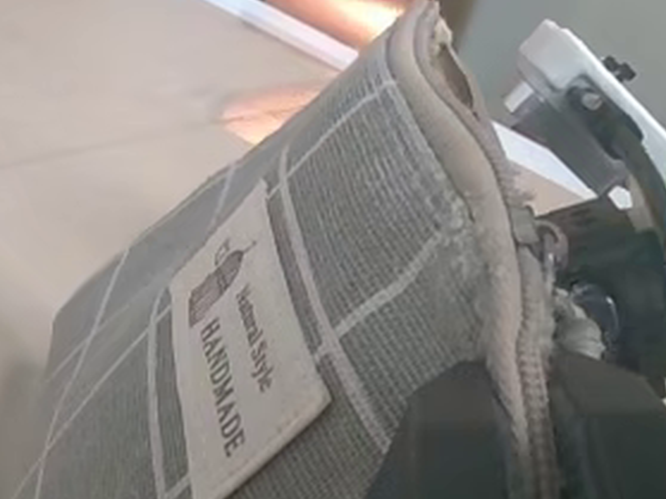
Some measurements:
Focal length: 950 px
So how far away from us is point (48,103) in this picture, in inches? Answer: 17.8 inches
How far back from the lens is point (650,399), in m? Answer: 0.077 meters
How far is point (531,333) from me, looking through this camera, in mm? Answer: 91 millimeters
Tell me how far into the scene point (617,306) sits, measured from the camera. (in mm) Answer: 246 millimeters
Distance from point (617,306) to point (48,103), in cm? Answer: 30.2 centimeters
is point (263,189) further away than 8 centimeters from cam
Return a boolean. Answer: true
